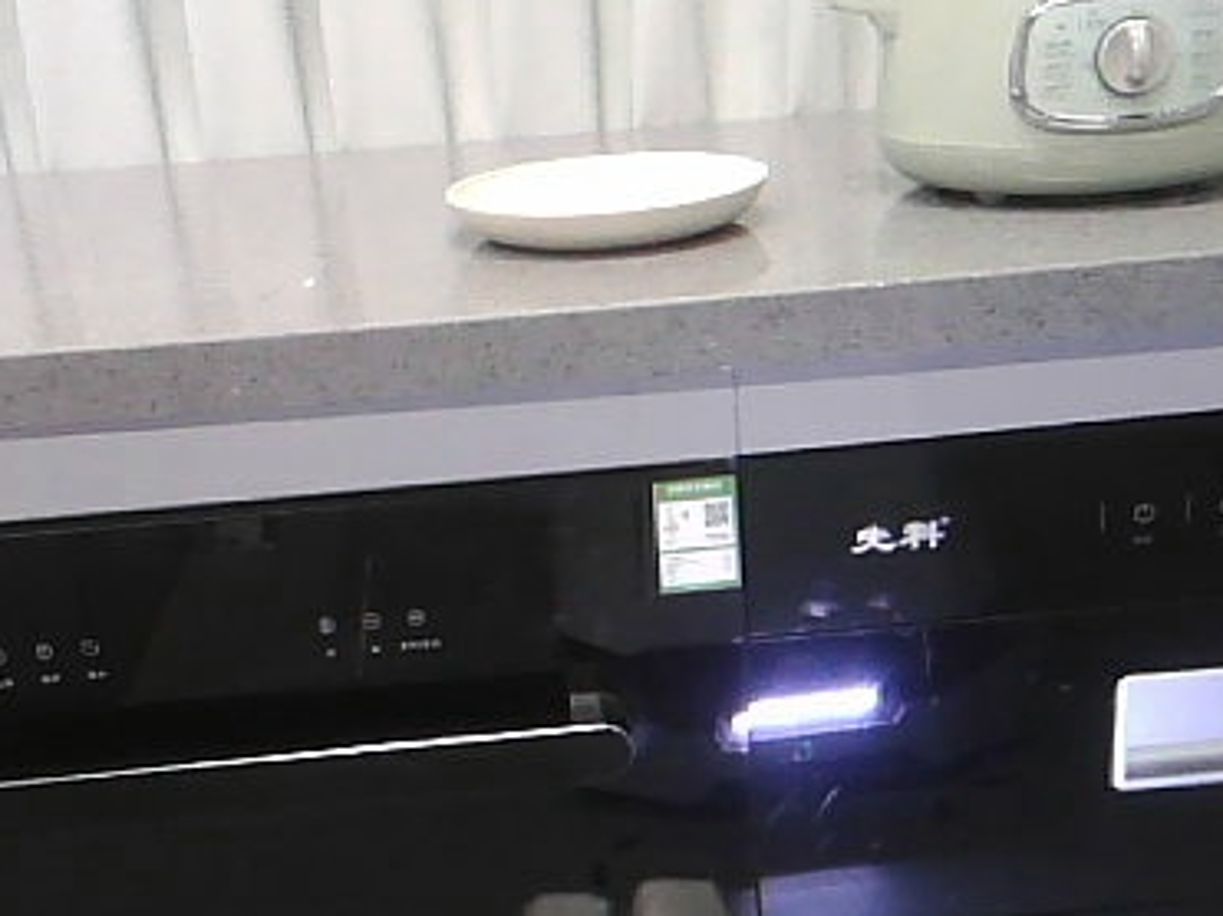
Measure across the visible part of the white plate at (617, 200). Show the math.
Real size ≈ 17.5 cm
Edges: (457, 213), (760, 189)
Size in the image = sqrt((760 - 457)^2 + (213 - 189)^2) = 304 px
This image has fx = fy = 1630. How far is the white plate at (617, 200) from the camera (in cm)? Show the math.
Depth = focal length * real size / size in the image = 1630 * 17.5 / 304 = 93.8 cm
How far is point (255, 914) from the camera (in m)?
0.944
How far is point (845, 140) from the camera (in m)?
1.245
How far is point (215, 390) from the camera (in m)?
0.825
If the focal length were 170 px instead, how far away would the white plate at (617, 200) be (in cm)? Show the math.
Depth = focal length * real size / size in the image = 170 * 17.5 / 304 = 9.8 cm
